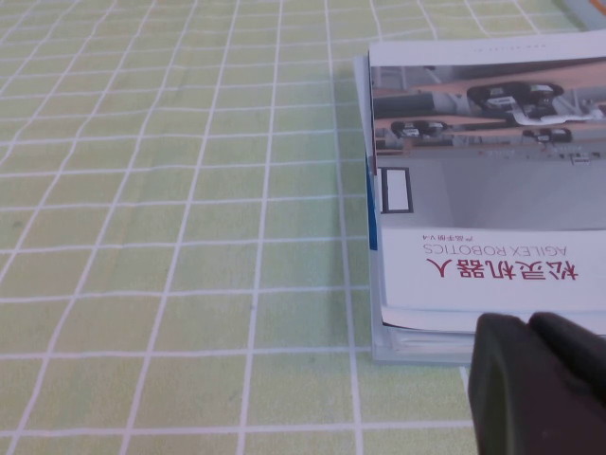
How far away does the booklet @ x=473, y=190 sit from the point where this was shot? 32.1 centimeters
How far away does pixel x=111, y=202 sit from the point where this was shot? 38.8 centimeters
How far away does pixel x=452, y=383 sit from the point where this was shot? 25.9 centimeters
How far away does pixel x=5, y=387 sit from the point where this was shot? 28.5 centimeters
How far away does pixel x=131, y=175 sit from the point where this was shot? 40.8 centimeters
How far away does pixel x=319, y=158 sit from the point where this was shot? 40.1 centimeters
